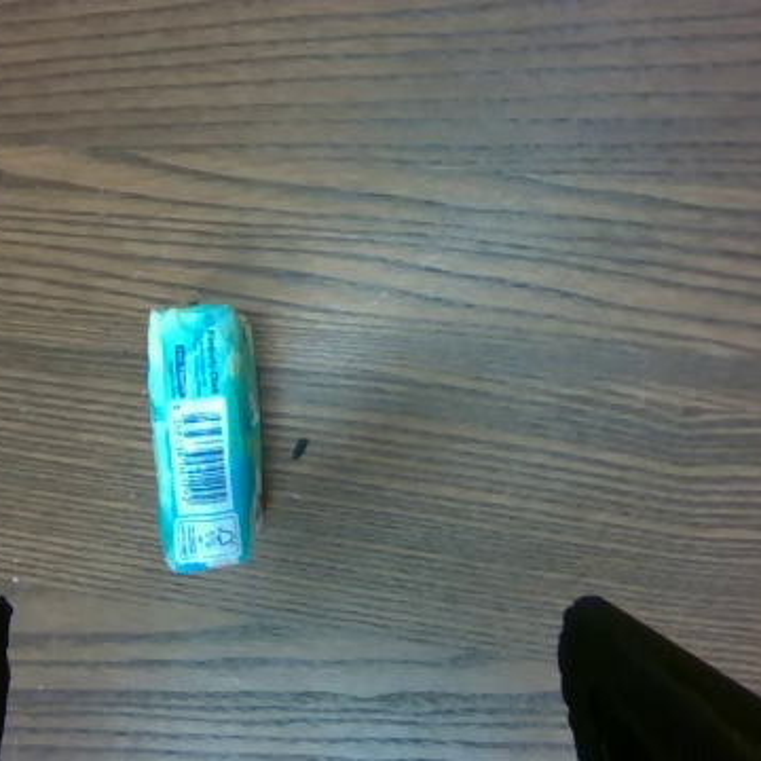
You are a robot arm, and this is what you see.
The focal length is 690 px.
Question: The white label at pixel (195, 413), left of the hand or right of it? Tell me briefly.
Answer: Should be left.

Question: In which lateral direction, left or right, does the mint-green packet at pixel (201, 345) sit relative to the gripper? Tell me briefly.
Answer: Hmm, left.

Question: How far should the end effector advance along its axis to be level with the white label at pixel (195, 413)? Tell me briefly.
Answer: About 98 millimeters, forward only.

